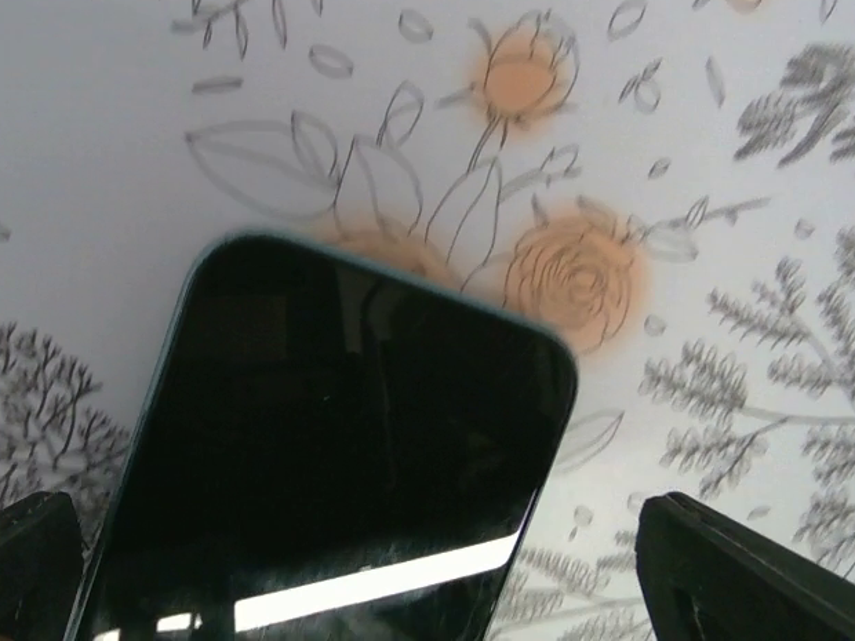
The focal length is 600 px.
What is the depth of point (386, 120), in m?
0.101
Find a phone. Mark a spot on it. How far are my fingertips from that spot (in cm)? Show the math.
Where the fingertips would meet: at (360, 524), depth ≈ 9.5 cm
Phone: at (360, 400), depth ≈ 10.2 cm
Ahead = object depth − fingertip depth = 10.2 − 9.5 = 0.7 cm
Right of the fingertips ≈ 0.0 cm
Down from the fingertips ≈ -1.9 cm
Distance = √(ahead² + right² + down²) = √(0.7² + 0.0² + (-1.9)²) = 2.0 cm
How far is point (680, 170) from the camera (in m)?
0.112
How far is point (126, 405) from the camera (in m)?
0.100
